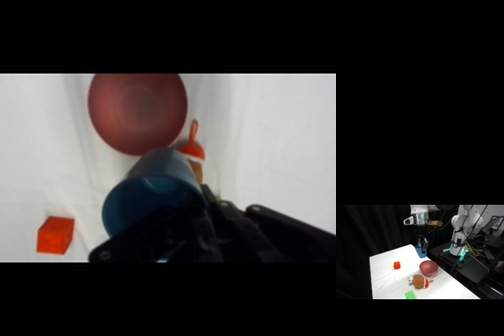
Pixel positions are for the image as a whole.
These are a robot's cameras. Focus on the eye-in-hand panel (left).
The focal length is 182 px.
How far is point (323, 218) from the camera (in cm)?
53.5
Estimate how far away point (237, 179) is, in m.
0.46
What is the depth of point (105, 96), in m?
0.34
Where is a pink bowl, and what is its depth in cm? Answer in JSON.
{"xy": [138, 113], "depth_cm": 37.6}
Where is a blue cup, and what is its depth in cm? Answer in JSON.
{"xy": [153, 195], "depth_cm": 19.5}
